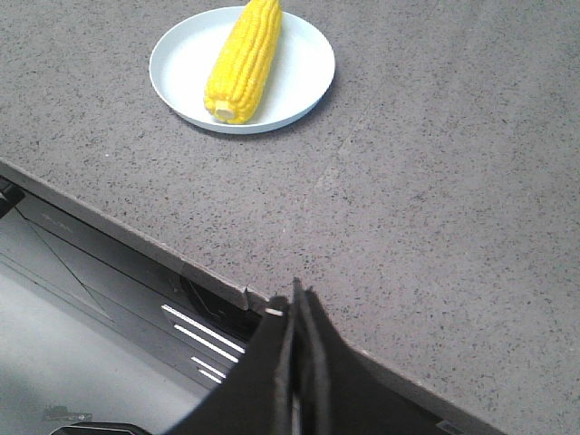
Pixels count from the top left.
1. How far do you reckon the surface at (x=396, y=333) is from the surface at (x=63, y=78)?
39.7 cm
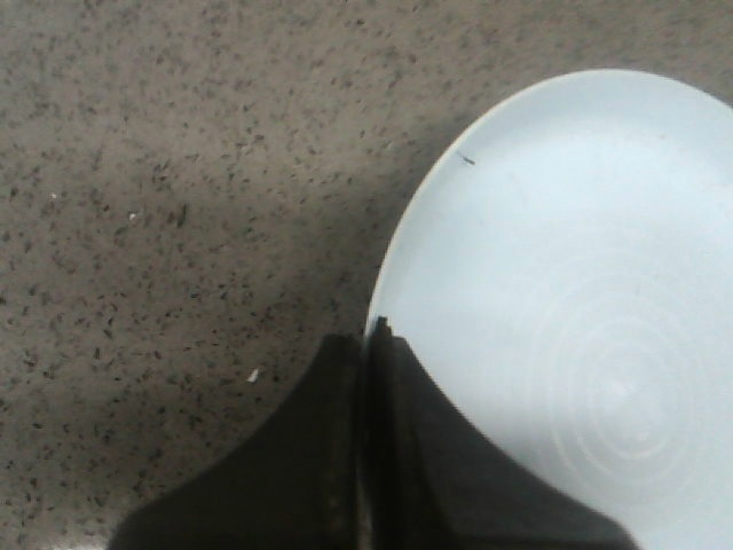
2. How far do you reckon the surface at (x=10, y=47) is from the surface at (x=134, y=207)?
6.9 cm
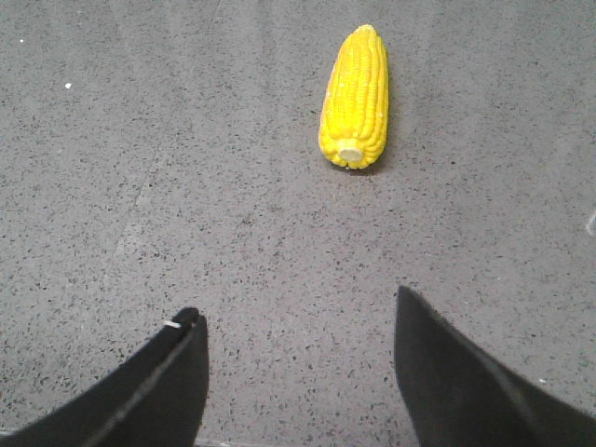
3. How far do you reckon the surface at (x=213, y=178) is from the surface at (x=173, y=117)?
8.4 cm
